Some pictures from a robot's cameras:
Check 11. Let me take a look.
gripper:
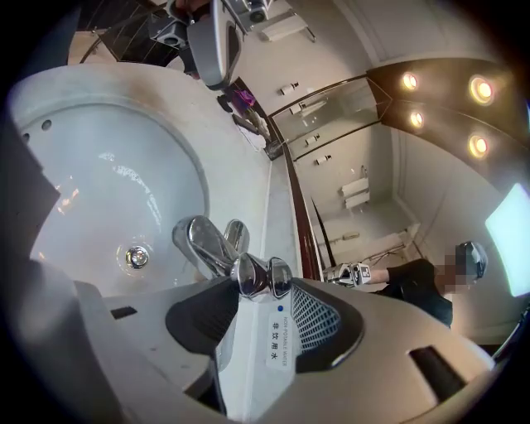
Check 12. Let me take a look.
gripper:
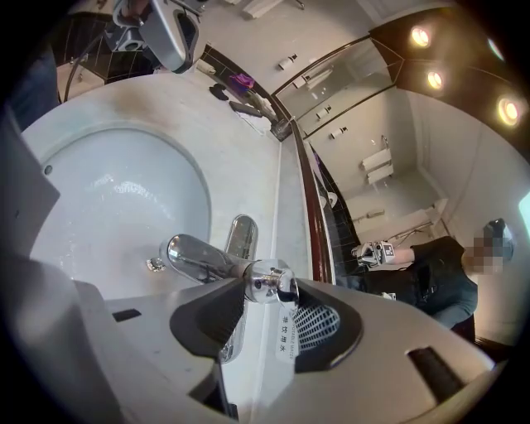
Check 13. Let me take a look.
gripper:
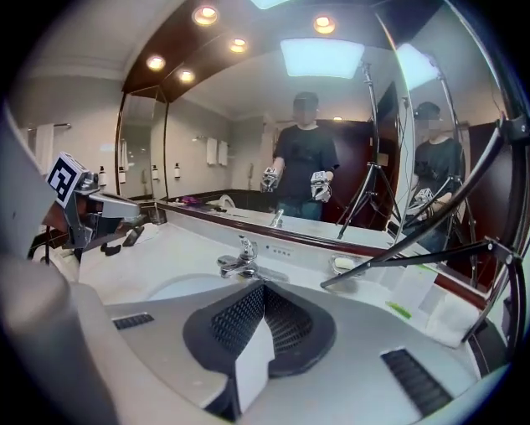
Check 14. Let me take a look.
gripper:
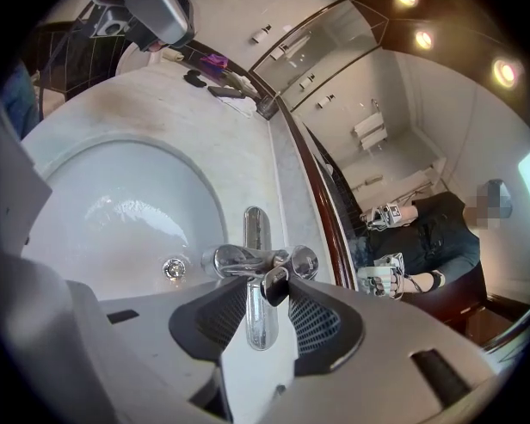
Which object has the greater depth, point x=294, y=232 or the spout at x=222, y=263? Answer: Point x=294, y=232.
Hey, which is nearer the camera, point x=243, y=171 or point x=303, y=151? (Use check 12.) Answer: Point x=243, y=171.
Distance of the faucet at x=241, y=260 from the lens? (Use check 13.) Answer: 355 mm.
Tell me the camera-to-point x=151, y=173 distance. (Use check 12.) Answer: 192 mm.
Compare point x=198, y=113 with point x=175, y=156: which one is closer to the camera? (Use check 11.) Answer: Point x=175, y=156.
